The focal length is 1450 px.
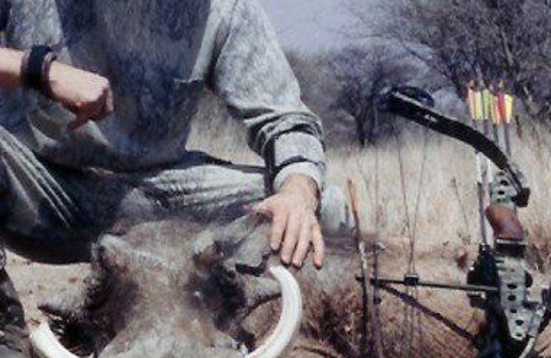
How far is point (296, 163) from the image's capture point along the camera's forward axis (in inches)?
156

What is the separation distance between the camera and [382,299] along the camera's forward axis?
385 centimetres

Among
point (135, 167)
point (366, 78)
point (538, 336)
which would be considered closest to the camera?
point (538, 336)

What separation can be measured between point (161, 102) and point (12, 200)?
0.53m

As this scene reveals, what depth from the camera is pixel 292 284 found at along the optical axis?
3.21m

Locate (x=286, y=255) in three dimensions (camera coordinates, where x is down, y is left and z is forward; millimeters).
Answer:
(175, -25, 3317)

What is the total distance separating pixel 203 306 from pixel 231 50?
4.23 feet

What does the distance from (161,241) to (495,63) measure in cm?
1070

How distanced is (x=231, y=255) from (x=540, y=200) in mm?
3439

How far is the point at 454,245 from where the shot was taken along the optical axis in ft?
14.3

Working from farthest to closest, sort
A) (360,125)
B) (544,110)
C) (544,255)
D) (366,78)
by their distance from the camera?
1. (366,78)
2. (360,125)
3. (544,110)
4. (544,255)

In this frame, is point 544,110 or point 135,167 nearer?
point 135,167

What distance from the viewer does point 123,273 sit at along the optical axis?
3305 mm

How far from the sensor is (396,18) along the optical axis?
17.3 m

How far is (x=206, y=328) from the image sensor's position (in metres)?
3.16

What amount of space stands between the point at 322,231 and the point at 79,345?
101 cm

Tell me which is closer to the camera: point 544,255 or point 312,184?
point 312,184

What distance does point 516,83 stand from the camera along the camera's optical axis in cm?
1282

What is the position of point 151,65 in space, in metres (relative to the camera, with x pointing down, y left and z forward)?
(-0.34, 0.37, 4.29)

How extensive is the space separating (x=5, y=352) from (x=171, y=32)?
106cm

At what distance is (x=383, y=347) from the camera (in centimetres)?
381

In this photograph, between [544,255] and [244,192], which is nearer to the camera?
[244,192]

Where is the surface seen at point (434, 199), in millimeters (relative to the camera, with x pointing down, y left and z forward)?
(108, -847, 7738)
